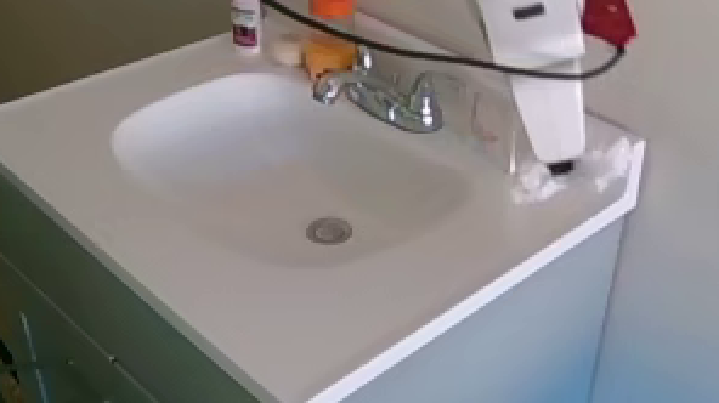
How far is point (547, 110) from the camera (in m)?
0.662
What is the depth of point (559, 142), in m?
0.677
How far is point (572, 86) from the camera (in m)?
0.653
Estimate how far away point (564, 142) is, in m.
0.677
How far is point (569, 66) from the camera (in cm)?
65.3
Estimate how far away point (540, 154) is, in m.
0.685
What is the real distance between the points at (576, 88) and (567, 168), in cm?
16.9
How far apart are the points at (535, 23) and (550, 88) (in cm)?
4.6
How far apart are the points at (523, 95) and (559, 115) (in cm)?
2.9
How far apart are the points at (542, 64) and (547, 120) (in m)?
0.041
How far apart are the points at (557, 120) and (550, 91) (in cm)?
2.3
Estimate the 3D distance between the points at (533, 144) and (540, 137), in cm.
0.8
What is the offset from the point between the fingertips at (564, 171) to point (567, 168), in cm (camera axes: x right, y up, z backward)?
0.0, 0.2, 1.3
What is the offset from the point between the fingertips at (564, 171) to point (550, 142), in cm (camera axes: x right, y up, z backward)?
-3.5, 1.5, 14.9
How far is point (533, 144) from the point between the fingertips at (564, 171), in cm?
15.5
